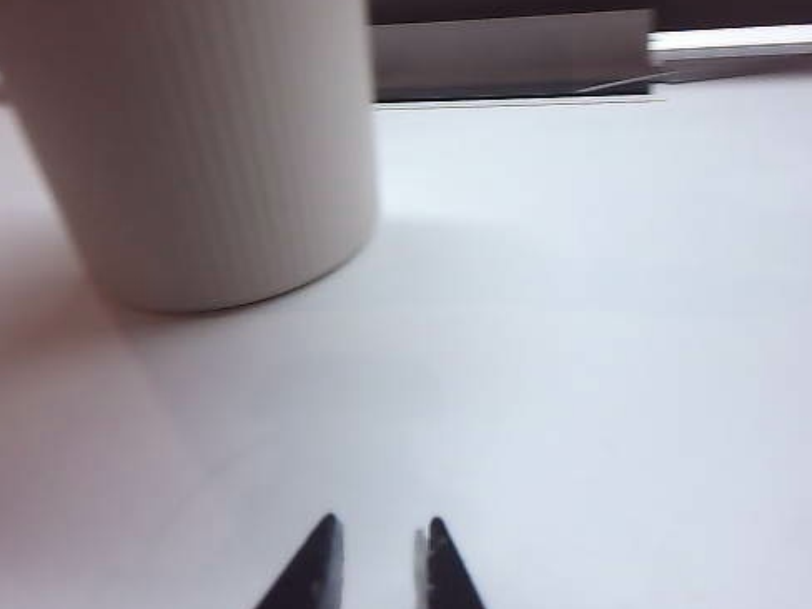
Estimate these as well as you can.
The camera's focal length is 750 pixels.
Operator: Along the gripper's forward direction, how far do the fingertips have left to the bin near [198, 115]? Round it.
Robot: That'd be 28 centimeters.
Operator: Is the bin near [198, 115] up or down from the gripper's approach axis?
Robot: Move down.
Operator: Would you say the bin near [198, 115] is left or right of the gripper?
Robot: Left, no doubt.
